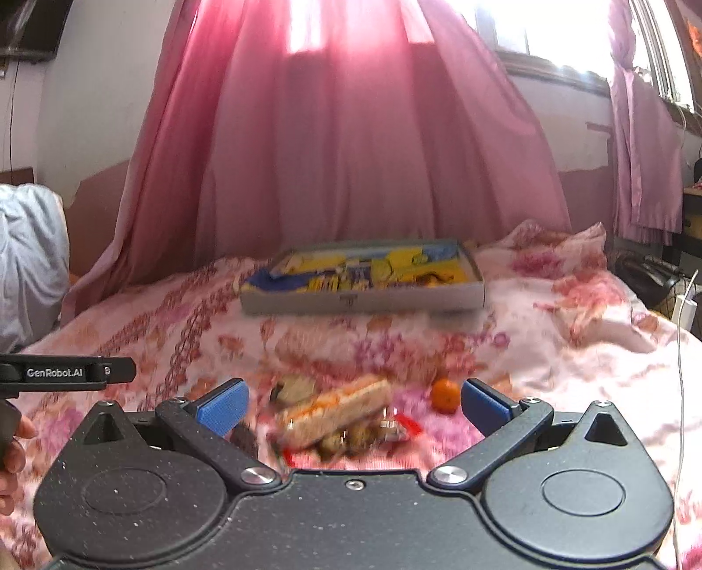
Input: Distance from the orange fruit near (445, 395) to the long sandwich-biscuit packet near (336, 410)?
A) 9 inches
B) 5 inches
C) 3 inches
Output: B
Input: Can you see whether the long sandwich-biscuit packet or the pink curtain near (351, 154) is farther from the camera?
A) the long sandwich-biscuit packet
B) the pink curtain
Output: B
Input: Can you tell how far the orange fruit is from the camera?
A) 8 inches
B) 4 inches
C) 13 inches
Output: C
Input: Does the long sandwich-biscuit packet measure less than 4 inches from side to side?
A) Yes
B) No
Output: A
